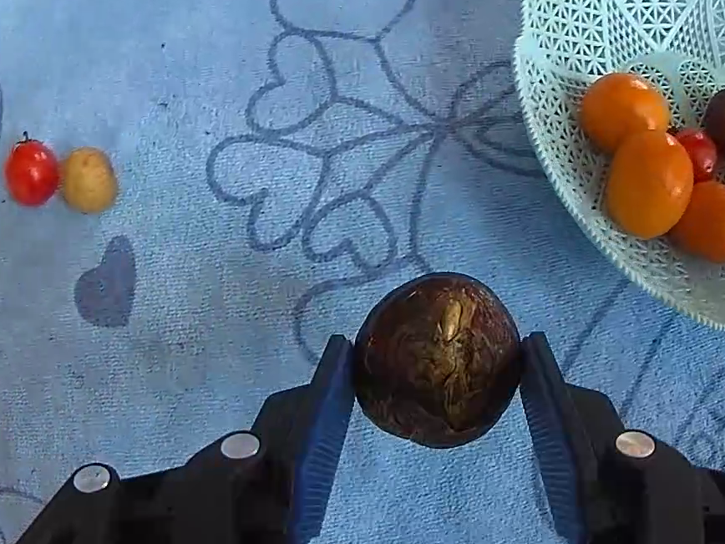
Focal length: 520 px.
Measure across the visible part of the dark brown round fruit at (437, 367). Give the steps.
Physical size ≈ 4.0 cm
Edge pixels: (437, 273), (437, 448)
Apparent size = 448 - 273 = 175 px
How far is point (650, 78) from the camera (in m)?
0.244
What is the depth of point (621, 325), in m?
0.202
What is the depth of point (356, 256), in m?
0.193
